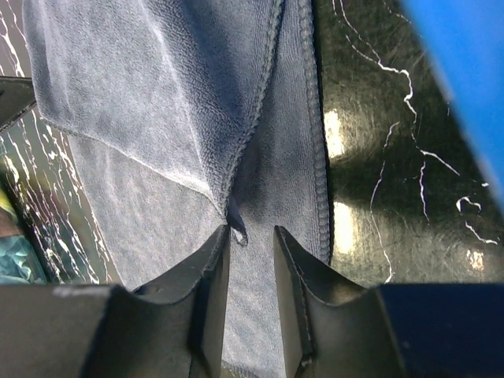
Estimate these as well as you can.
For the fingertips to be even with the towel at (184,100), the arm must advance 0.060 metres.
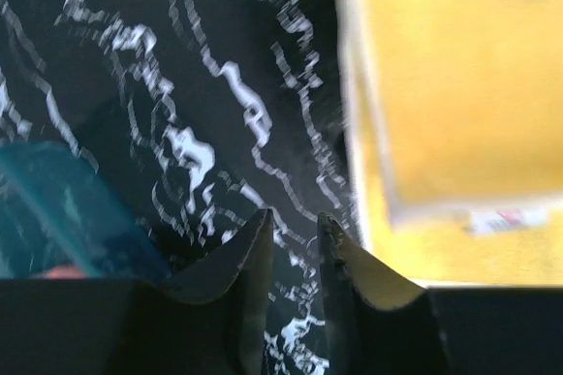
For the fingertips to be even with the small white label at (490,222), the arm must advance 0.028 metres.
